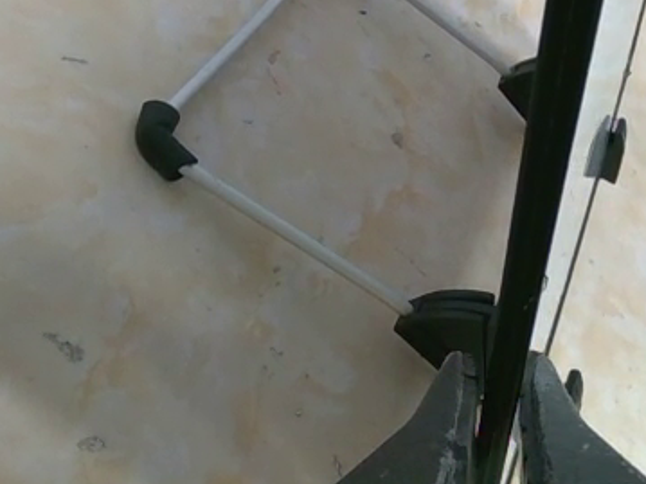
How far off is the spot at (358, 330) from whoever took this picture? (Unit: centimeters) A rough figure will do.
I'd estimate 26 cm.
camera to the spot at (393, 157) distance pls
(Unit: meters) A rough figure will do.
The depth is 0.31 m.
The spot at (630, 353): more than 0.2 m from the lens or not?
yes
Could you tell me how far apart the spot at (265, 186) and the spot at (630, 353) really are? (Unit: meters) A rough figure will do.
It's about 0.18 m.
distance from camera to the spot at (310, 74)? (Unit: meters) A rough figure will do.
The spot at (310, 74) sits about 0.30 m away.
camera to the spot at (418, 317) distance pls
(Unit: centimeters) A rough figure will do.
Maybe 26 cm.
